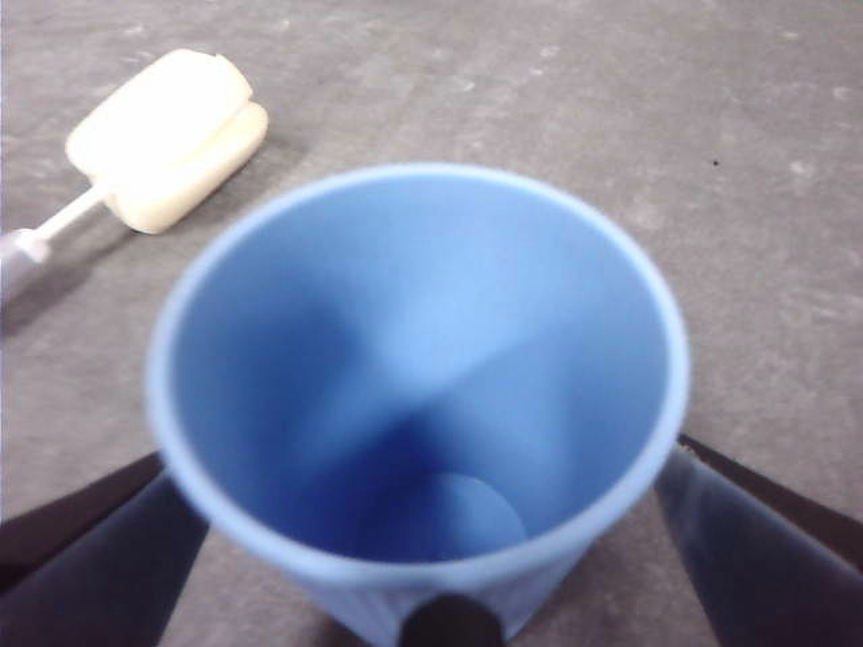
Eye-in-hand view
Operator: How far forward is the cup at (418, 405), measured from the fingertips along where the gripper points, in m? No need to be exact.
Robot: 0.03 metres
